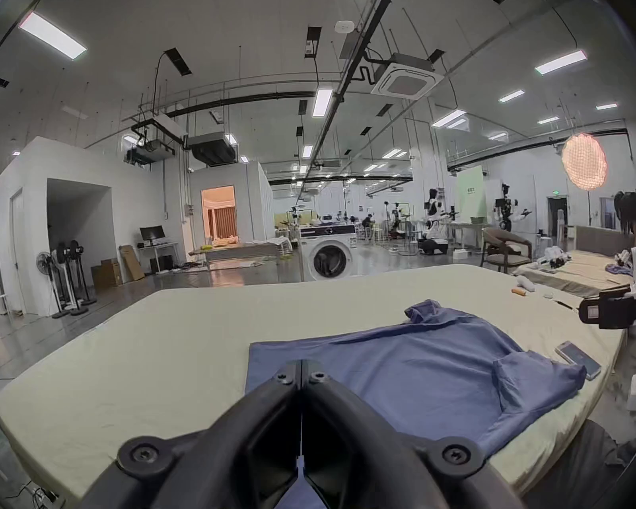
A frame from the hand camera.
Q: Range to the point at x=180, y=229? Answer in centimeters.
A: Its depth is about 586.2 centimeters.
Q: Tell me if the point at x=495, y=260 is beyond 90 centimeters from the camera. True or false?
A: true
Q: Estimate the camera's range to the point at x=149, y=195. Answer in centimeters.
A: Estimated at 516.2 centimeters.
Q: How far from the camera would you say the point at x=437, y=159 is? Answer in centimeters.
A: Roughly 669.4 centimeters.
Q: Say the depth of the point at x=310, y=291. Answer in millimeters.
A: About 1029 millimeters.
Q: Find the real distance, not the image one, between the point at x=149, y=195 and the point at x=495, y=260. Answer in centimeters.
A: Approximately 770.6 centimeters.
